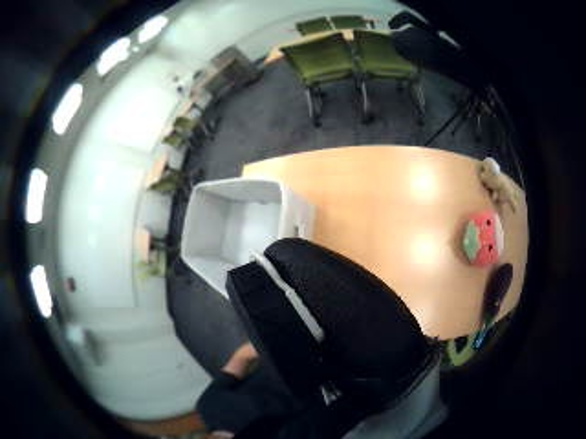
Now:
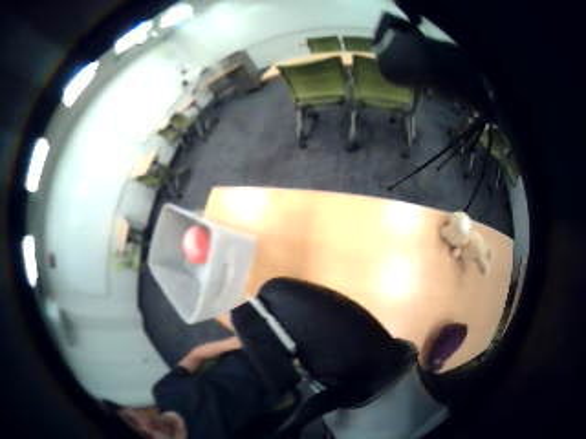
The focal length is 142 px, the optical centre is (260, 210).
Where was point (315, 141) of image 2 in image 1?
[329, 119]
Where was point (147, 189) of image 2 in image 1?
[162, 196]
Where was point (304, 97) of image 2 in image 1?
[312, 75]
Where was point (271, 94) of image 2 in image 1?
[272, 81]
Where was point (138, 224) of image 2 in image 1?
[158, 231]
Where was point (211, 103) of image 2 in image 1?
[211, 103]
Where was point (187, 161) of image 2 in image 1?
[199, 162]
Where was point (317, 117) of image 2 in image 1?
[325, 96]
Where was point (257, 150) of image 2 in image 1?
[270, 137]
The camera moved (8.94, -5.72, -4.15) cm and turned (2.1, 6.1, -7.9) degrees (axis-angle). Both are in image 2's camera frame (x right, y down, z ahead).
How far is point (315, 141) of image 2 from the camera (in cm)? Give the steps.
In image 1: (329, 119)
Lens distortion: too large to triangulate
Depth ~ 120.1 cm
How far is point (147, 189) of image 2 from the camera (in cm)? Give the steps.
In image 1: (162, 196)
Lens distortion: too large to triangulate
Depth ~ 218.6 cm
